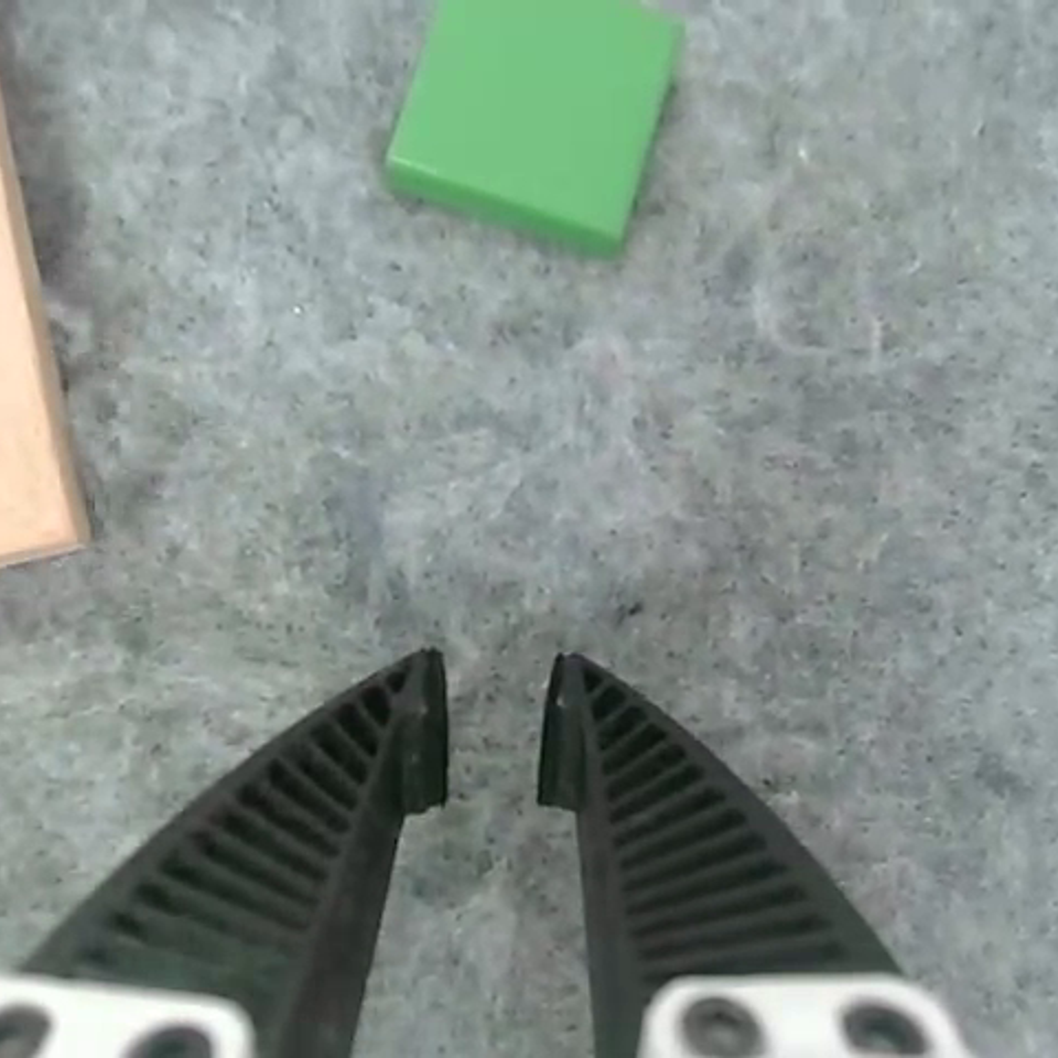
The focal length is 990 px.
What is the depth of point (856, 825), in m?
0.15
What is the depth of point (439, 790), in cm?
12.2
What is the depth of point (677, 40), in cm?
14.7
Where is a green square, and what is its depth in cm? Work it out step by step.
Pixel: (532, 109)
Opposite edges: (417, 69), (652, 140)
Apparent span = √((652 − 417)² + (140 − 69)²) = 245 px
Actual span ≈ 3.5 cm
Distance from the camera = focal length × actual span ÷ apparent span = 990 × 3.5 ÷ 245 = 14.1 cm
